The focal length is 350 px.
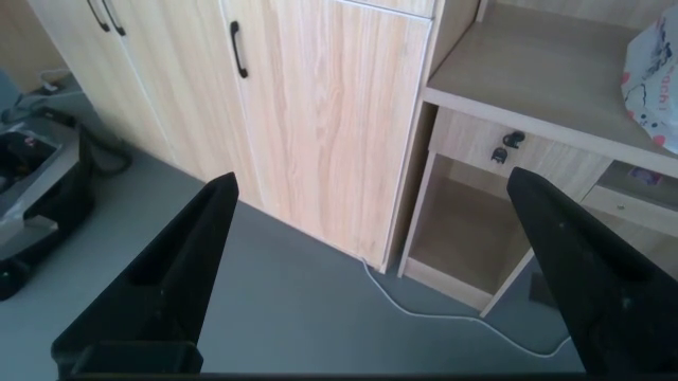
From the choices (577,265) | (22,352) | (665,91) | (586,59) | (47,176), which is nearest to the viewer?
(577,265)

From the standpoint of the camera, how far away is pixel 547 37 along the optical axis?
2.373ft

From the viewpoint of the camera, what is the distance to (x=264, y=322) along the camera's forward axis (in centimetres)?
99.9

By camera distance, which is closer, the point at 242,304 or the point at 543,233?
the point at 543,233

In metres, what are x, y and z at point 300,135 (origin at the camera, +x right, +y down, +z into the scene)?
(-0.084, -0.145, 0.830)

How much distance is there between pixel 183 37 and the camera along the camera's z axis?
2.625 ft

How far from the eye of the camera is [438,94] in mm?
603

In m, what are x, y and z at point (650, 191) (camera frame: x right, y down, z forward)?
(0.531, -0.011, 0.579)

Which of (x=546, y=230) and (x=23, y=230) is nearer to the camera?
(x=546, y=230)

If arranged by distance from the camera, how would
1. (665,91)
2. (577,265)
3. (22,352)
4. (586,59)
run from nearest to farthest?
(577,265)
(665,91)
(586,59)
(22,352)

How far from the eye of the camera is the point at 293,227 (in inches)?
47.15

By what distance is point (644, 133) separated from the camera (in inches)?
20.90

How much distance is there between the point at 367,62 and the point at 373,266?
0.642m

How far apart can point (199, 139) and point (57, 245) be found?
613 mm

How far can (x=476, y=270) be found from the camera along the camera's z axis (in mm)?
987

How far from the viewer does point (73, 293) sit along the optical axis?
1052 millimetres

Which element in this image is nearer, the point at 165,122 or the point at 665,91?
the point at 665,91

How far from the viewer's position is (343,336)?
0.979m

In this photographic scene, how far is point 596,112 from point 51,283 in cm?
145.7

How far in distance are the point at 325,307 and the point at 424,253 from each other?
1.085 ft

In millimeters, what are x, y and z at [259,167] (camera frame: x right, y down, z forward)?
(-220, -84, 1002)

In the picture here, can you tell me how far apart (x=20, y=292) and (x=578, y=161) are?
1480mm

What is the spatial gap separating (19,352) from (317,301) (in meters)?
0.815
